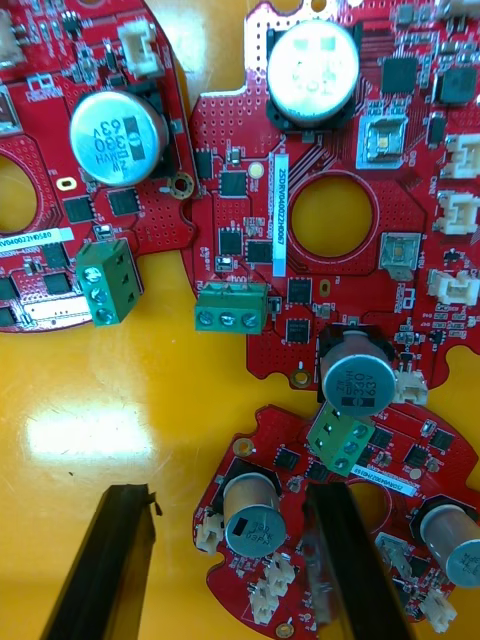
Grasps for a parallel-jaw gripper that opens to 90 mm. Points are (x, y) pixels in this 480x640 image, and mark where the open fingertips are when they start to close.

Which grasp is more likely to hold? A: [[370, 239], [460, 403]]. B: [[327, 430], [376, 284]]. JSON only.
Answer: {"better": "B", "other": "slips"}

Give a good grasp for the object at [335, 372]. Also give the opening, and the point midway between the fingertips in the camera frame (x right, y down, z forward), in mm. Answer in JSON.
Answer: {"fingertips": [[269, 382], [445, 342]], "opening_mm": 44, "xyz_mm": [30, 13, 97]}

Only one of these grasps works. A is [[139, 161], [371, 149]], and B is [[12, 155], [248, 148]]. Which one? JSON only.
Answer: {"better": "B", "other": "finger_hits_object"}

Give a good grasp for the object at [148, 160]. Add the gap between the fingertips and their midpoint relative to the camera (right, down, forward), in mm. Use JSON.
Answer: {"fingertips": [[27, 110], [220, 98]], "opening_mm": 38, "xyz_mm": [-21, -41, 77]}

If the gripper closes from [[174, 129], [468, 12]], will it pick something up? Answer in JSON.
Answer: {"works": false, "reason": "blocked"}

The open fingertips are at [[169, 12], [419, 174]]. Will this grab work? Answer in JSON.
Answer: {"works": false, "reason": "blocked"}

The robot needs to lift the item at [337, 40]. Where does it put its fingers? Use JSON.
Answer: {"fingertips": [[244, 124], [382, 40]]}

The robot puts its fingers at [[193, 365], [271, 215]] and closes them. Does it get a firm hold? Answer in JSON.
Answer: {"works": true}

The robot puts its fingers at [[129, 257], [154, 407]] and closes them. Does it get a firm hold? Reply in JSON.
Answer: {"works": false, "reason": "misses"}

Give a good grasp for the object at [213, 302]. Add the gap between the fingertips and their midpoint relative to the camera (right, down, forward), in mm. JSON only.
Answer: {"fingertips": [[230, 353], [233, 240]], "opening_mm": 29, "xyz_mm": [0, -3, 98]}

